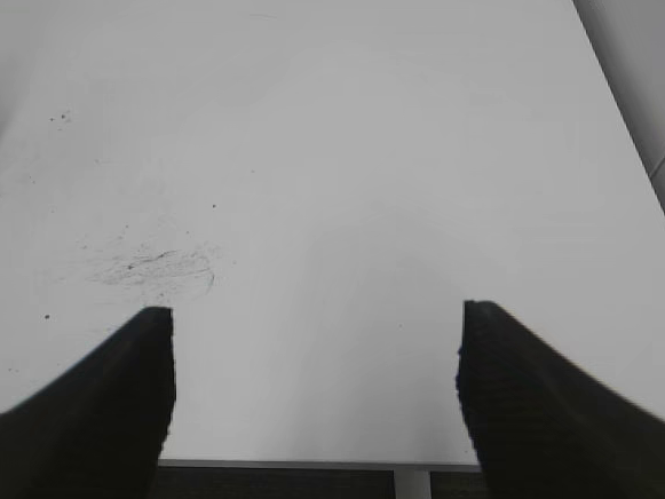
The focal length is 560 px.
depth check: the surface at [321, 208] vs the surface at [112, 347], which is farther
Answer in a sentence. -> Comparing how far the surface at [321, 208] and the surface at [112, 347] are from the camera, the farther is the surface at [321, 208].
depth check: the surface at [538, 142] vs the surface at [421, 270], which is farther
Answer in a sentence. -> Comparing how far the surface at [538, 142] and the surface at [421, 270] are from the camera, the farther is the surface at [538, 142].
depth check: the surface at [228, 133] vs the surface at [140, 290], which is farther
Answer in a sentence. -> Comparing how far the surface at [228, 133] and the surface at [140, 290] are from the camera, the farther is the surface at [228, 133].
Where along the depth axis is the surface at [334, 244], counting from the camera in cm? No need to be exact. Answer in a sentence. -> The scene depth at the surface at [334, 244] is 42cm.
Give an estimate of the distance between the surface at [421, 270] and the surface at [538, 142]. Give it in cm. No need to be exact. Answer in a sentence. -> A string stretched from the surface at [421, 270] to the surface at [538, 142] would measure 17cm.
